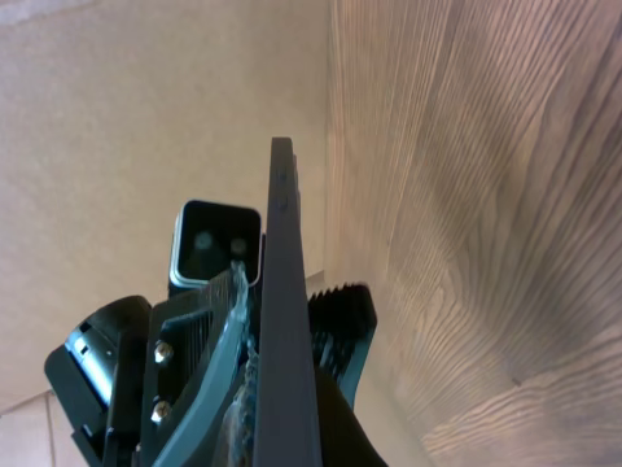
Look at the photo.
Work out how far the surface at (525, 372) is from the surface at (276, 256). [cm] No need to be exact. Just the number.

38

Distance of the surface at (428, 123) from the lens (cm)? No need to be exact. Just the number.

37

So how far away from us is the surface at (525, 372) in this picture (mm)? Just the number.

394

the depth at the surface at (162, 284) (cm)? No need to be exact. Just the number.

69

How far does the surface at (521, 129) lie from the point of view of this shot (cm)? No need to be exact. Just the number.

28

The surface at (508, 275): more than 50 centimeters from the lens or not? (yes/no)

No.

